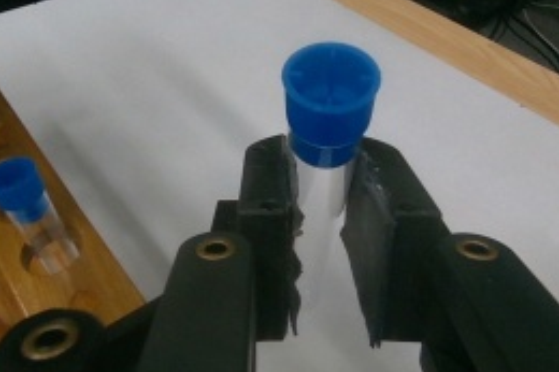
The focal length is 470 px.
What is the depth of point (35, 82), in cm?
38.9
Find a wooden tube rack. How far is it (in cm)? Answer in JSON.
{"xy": [26, 293], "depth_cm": 16.4}
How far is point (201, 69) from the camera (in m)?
0.402
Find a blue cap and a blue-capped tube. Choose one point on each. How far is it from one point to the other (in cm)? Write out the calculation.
Blue cap: pixel (332, 74), depth ≈ 6.7 cm
Blue-capped tube: pixel (11, 179), depth ≈ 15.3 cm
Difference across the image ≈ 9.6 cm
Depth difference = 15.3 - 6.7 = 8.6 cm
Total distance = √(difference across the image² + depth difference²) = √(9.6² + 8.6²) = 12.9 cm
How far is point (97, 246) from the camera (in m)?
0.177
